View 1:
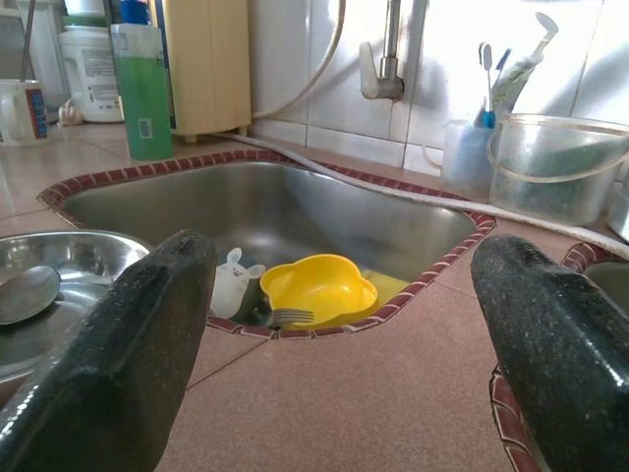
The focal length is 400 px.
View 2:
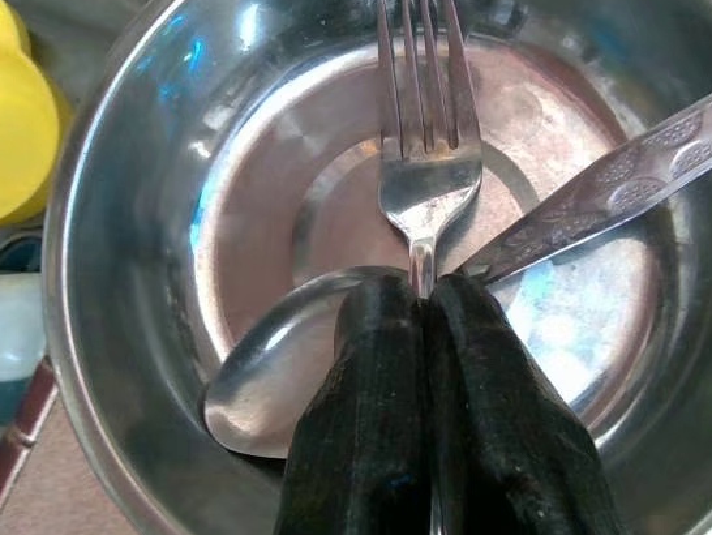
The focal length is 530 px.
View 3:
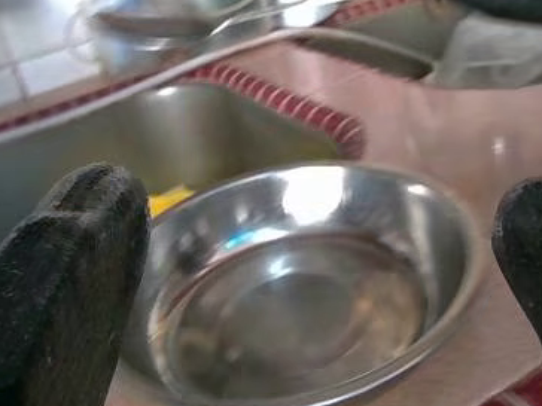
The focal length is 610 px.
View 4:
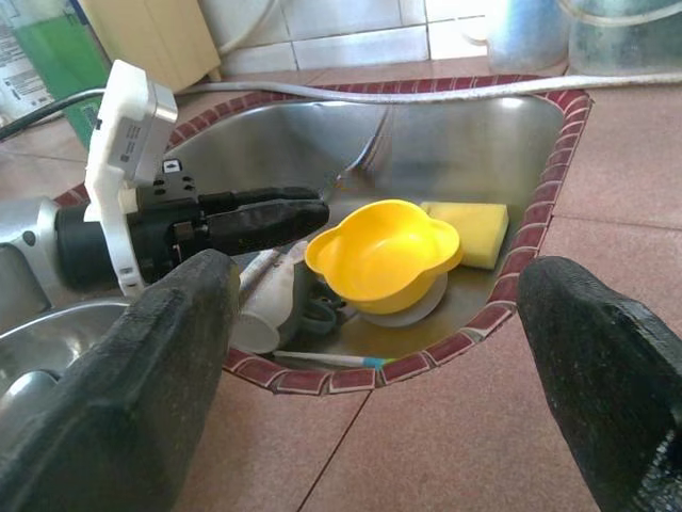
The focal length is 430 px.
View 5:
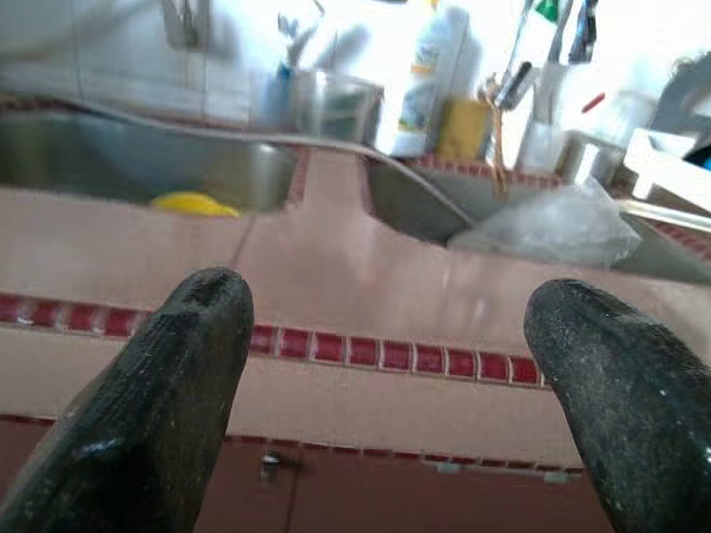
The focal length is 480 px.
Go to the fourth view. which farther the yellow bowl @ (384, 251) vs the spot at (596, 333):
The yellow bowl @ (384, 251).
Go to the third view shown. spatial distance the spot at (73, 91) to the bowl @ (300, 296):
44 centimetres.
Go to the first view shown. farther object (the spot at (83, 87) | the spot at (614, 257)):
The spot at (83, 87).
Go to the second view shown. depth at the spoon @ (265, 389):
12 centimetres.
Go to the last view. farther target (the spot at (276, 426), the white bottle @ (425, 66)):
The white bottle @ (425, 66).
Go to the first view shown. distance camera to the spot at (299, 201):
61 centimetres.
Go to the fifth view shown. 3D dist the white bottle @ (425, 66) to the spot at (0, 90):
60 centimetres.
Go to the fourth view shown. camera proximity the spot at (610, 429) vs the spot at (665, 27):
The spot at (610, 429).
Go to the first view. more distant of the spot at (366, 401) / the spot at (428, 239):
The spot at (428, 239).
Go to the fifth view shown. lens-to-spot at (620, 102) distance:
74 centimetres.
